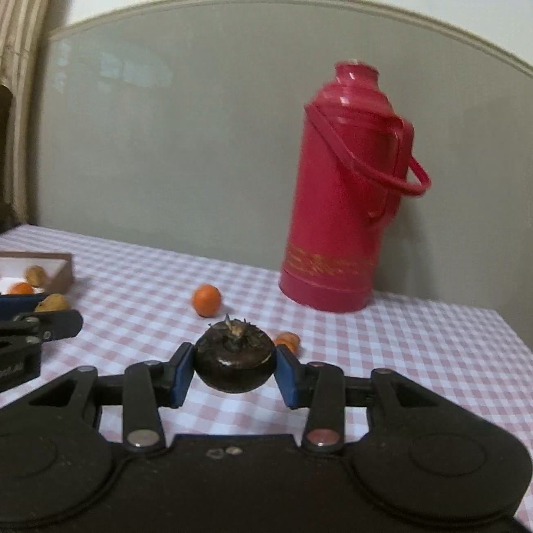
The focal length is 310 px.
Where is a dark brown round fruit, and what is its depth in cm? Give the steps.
Pixel: (233, 354)
Edge pixels: (206, 331), (263, 384)
Size in pixels = sqrt((263 - 206)**2 + (384 - 331)**2) = 78 px
Physical size ~ 3.4 cm
Depth = focal length * physical size / size in pixels = 310 * 3.4 / 78 = 13.5 cm
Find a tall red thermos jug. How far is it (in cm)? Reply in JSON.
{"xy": [343, 208], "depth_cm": 37.0}
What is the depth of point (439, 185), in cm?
44.5
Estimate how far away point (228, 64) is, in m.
0.47
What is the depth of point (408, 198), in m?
0.47
